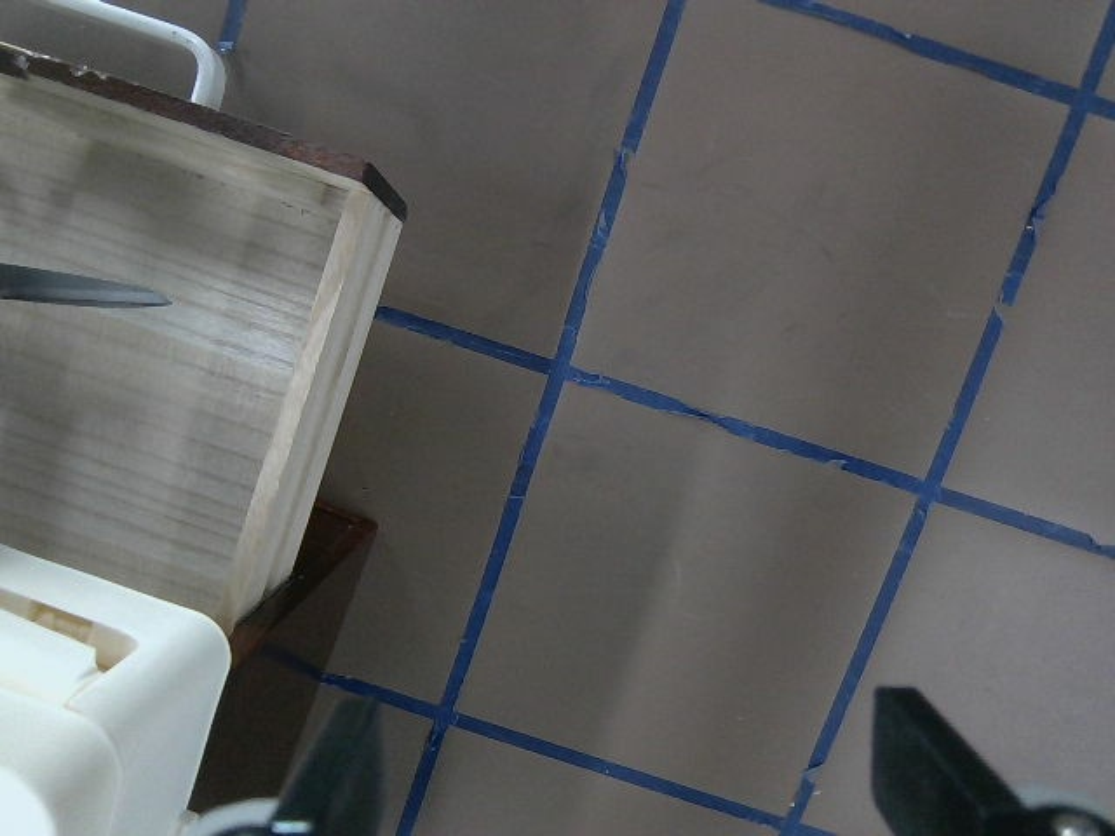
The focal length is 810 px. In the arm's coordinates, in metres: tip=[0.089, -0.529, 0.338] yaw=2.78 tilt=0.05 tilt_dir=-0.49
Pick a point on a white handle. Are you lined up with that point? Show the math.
White handle: at (206, 94)
Going straight down, the gripper lands at: (610, 463)
Error right in the picture ≈ -0.173 m
Error up in the picture ≈ 0.183 m
Picture right, in the arm's axes = (cos(yaw), sin(yaw)) = (cos(2.78), sin(2.78)) = (-0.935, 0.354)
Picture up, in the arm's axes = (-sin(yaw), cos(yaw)) = (-0.354, -0.935)
Move = error right × picture right + error up × picture up = -0.173 × (-0.935, 0.354) + 0.183 × (-0.354, -0.935) = (0.097, -0.232) m
New position = tip + move = (0.089, -0.529) + (0.097, -0.232) = (0.186, -0.761) m
Length of the move = √(0.097² + (-0.232)²) = 0.251 m
Lined up (within 0.02 m)? 0.251 ≥ 0.02, so no
